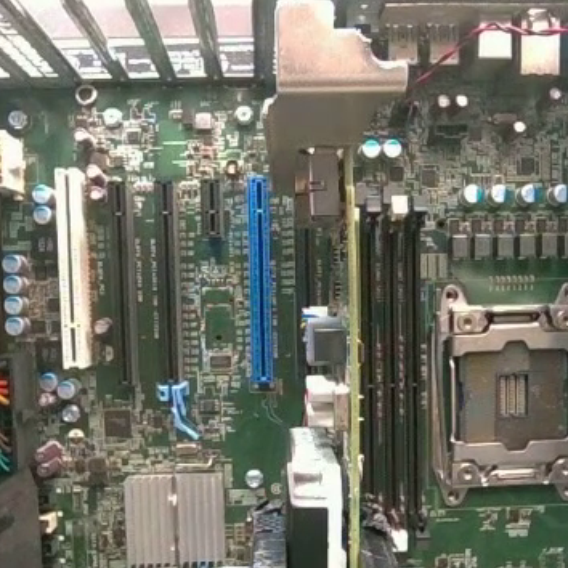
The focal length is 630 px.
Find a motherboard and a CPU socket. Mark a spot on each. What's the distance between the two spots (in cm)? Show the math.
Motherboard: pixel (525, 451), depth ≈ 29.2 cm
CPU socket: pixel (511, 374), depth ≈ 29.2 cm
Difference in the image plane ≈ 3.6 cm
Depth difference = 29.2 − 29.2 = 0.0 cm
Total distance = √(difference in the image plane² + depth difference²) = √(3.6² + 0.0²) = 3.6 cm
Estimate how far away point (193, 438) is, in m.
0.29
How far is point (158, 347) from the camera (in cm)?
28.7
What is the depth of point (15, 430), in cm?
26.4
